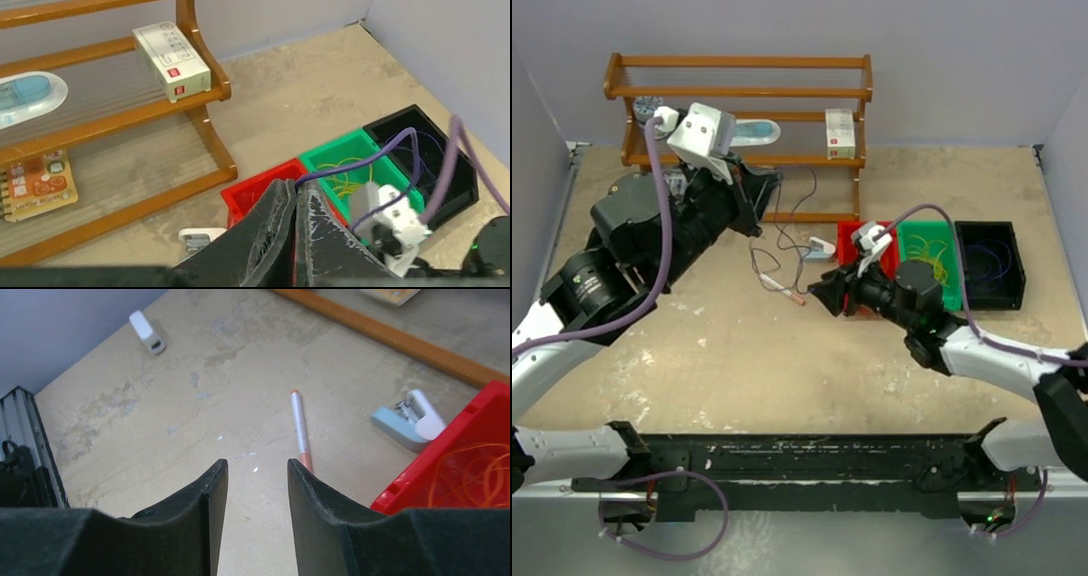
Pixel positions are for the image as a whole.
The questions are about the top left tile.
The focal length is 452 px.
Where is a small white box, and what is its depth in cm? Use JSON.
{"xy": [171, 61], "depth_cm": 54.7}
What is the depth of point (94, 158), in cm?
64.8
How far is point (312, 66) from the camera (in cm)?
88.7
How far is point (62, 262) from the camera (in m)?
0.546
